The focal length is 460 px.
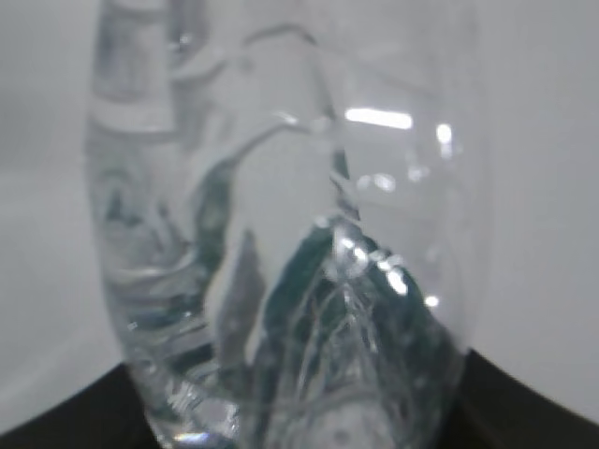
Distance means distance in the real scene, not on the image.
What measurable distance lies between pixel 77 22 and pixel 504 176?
33.9 cm

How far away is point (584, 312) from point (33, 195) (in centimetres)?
39.3

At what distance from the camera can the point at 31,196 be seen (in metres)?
0.175

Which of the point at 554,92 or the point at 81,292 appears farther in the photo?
the point at 554,92

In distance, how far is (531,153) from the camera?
1.304ft

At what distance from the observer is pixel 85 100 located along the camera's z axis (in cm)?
20.0

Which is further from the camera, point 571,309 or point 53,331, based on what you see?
point 571,309

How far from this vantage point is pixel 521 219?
1.274 ft

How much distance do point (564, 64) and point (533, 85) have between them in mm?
30

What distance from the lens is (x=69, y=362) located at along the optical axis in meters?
0.191

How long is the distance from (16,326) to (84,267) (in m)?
0.036

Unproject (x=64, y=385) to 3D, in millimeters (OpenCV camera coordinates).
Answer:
(-96, 72, 188)

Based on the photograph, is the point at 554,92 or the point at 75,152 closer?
the point at 75,152

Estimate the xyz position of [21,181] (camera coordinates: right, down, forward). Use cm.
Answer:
(-10.4, -1.0, 17.1)

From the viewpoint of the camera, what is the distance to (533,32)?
41.4cm

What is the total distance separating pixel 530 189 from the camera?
39.2 cm

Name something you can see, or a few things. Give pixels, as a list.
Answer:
- bottle [299,235]

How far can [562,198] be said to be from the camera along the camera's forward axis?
38.5 cm
